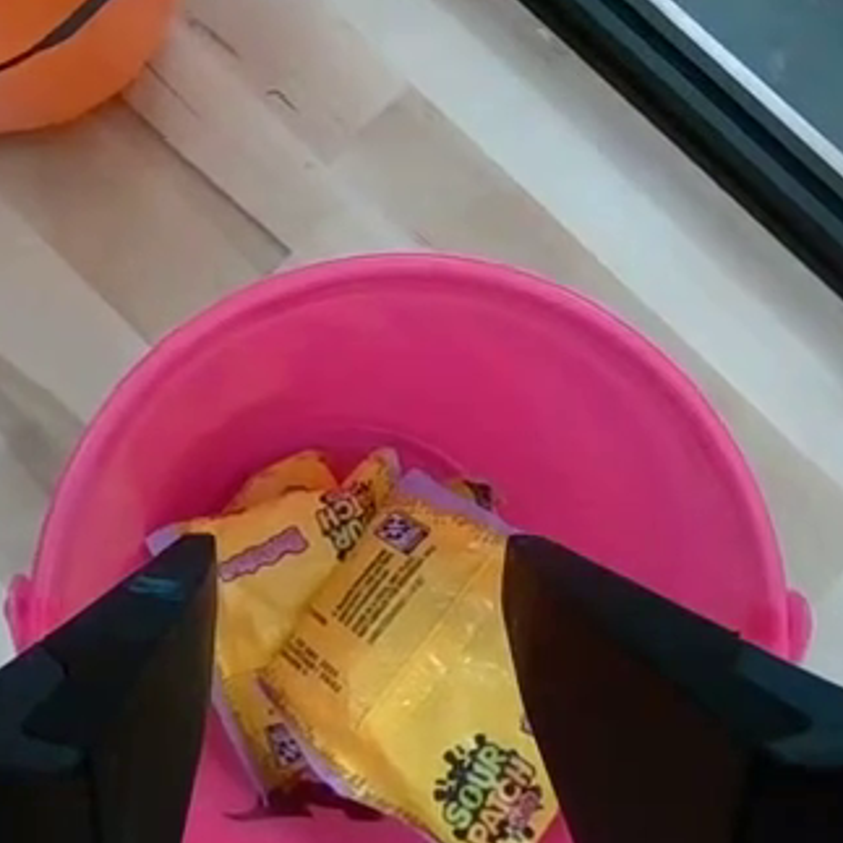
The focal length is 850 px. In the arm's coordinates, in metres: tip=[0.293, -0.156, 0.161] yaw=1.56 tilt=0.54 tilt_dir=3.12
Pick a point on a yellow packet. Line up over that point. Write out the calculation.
Yellow packet: at (390, 674)
Where the gripper would land: (340, 585)
Offset right in the picture ~ 0.011 m
Offset up in the picture ~ -0.022 m
Picture right, in the arm's axes = (cos(yaw), sin(yaw)) = (cos(1.56), sin(1.56)) = (0.011, 1.000)
Picture up, in the arm's axes = (-sin(yaw), cos(yaw)) = (-1.000, 0.011)
Move = offset right * picture right + offset up * picture up = 0.011 * (0.011, 1.000) + (-0.022) * (-1.000, 0.011) = (0.022, 0.011) m
Target = tip + move = (0.293, -0.156) + (0.022, 0.011) = (0.315, -0.145) m
Distance to move = sqrt(0.022**2 + 0.011**2) = 0.025 m
Lined up before the move (within 0.02 m)? 0.025 >= 0.02, so no
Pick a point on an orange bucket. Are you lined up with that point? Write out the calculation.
Orange bucket: at (1, 50)
Where the gripper would land: (340, 585)
Offset right in the picture ~ -0.082 m
Offset up in the picture ~ 0.123 m
Picture right, in the arm's axes = (cos(yaw), sin(yaw)) = (cos(1.56), sin(1.56)) = (0.011, 1.000)
Picture up, in the arm's axes = (-sin(yaw), cos(yaw)) = (-1.000, 0.011)
Move = offset right * picture right + offset up * picture up = -0.082 * (0.011, 1.000) + 0.123 * (-1.000, 0.011) = (-0.124, -0.081) m
Target = tip + move = (0.293, -0.156) + (-0.124, -0.081) = (0.169, -0.237) m
Distance to move = sqrt((-0.124)**2 + (-0.081)**2) = 0.148 m
Lined up (within 0.02 m)? 0.148 >= 0.02, so no
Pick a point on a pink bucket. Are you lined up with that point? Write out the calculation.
Pink bucket: at (429, 353)
Where the gripper would land: (340, 585)
Offset right in the picture ~ 0.019 m
Offset up in the picture ~ 0.053 m
Picture right, in the arm's axes = (cos(yaw), sin(yaw)) = (cos(1.56), sin(1.56)) = (0.011, 1.000)
Picture up, in the arm's axes = (-sin(yaw), cos(yaw)) = (-1.000, 0.011)
Move = offset right * picture right + offset up * picture up = 0.019 * (0.011, 1.000) + 0.053 * (-1.000, 0.011) = (-0.053, 0.020) m
Target = tip + move = (0.293, -0.156) + (-0.053, 0.020) = (0.240, -0.136) m
Distance to move = sqrt((-0.053)**2 + 0.020**2) = 0.057 m
Lined up (within 0.02 m)? 0.057 >= 0.02, so no
